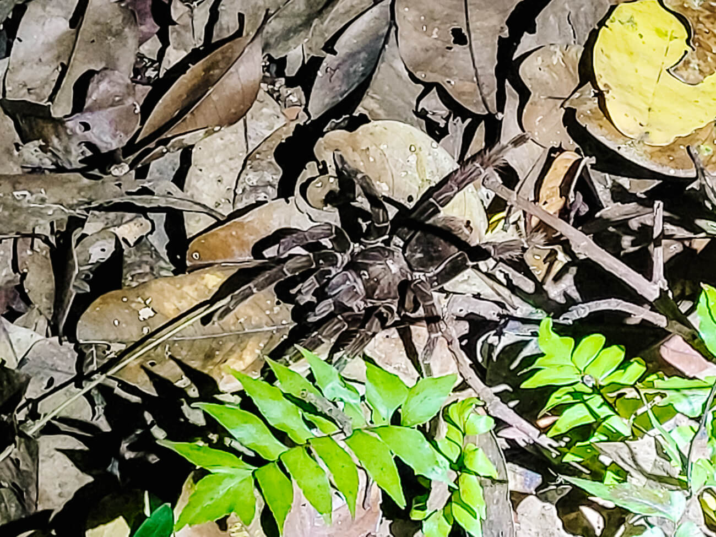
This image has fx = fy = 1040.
* **range to the green leaflet at pixel (x=636, y=498) (centimetres):** 44
* **the thin twig at pixel (x=128, y=361) depth value (centimetres):** 49
* **the curled dry leaf at pixel (x=194, y=338) distance from viewpoint (centimetres):** 49
* **the tarantula at pixel (x=380, y=262) camera depth (centimetres):** 50
* **Euclidean distance the green leaflet at pixel (x=636, y=498) to the tarantula at pixel (x=380, y=262) (centimetres):** 16
